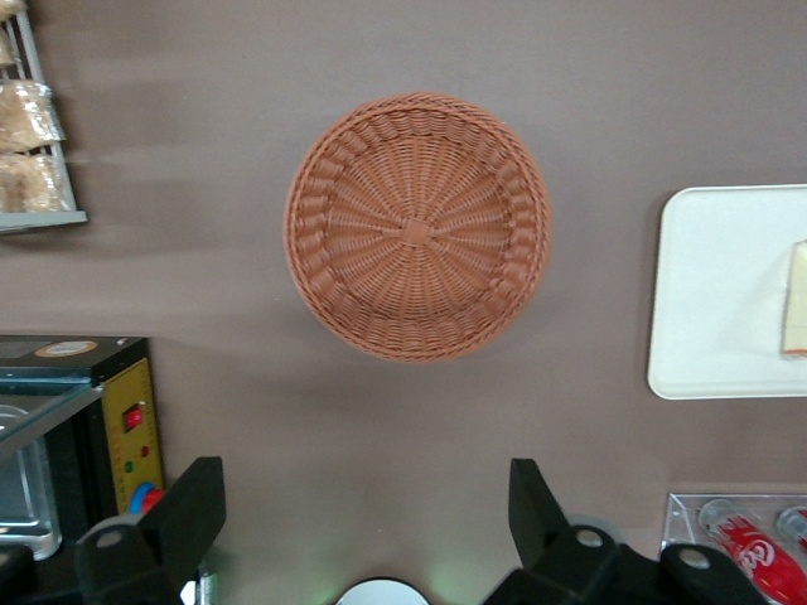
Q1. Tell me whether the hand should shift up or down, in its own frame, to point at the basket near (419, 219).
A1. Up.

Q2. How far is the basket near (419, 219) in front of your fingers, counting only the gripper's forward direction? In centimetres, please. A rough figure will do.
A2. 43 centimetres.

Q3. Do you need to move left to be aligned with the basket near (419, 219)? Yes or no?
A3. No.

